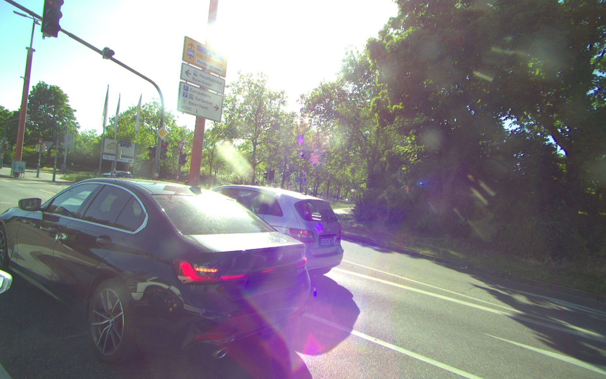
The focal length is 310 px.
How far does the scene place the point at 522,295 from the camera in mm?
7137

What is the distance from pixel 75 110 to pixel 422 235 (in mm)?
67909

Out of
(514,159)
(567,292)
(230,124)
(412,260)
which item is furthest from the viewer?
(230,124)

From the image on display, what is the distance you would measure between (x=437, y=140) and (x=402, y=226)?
189 inches

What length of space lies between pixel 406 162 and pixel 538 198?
5.75 m

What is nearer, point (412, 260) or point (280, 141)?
point (412, 260)

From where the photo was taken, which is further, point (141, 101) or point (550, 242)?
point (141, 101)

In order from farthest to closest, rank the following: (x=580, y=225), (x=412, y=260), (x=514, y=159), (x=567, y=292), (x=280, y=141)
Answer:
(x=280, y=141) → (x=514, y=159) → (x=580, y=225) → (x=412, y=260) → (x=567, y=292)

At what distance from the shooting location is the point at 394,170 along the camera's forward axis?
15.9 meters

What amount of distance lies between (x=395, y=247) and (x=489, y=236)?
3635mm

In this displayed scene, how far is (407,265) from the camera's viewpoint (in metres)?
9.06

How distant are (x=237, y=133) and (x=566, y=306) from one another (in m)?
31.1

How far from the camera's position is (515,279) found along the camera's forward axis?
29.4ft

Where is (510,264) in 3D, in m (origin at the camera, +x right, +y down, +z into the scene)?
(6.88, 2.14, 10.42)

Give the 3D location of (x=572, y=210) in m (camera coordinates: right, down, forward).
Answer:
(10.38, 0.46, 12.06)

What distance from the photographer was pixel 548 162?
11158 millimetres

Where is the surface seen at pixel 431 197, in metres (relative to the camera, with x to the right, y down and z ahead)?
(7.01, -0.04, 17.20)

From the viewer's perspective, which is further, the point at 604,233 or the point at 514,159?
the point at 514,159

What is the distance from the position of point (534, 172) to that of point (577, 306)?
9.90m

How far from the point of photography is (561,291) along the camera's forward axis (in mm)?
8197

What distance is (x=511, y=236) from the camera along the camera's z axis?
38.0ft

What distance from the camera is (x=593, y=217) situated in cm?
1278

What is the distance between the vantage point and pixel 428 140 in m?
11.9
